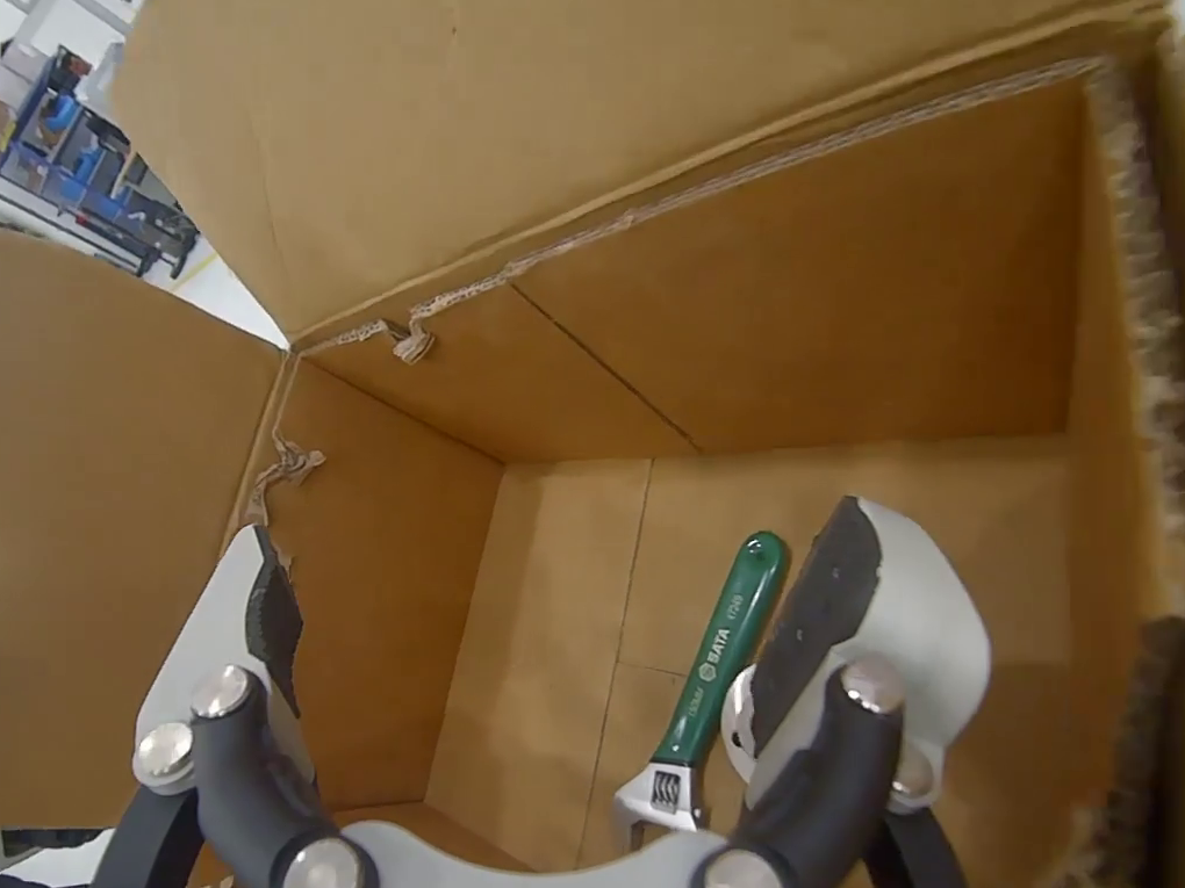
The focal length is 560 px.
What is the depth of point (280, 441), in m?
0.270
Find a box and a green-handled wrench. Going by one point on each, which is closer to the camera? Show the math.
Box: at (731, 228), depth ≈ 13.6 cm
Green-handled wrench: at (663, 794), depth ≈ 23.8 cm
Comparison: 13.6 < 23.8
Answer: box
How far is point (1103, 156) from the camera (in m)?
0.085
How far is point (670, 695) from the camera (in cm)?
25.7
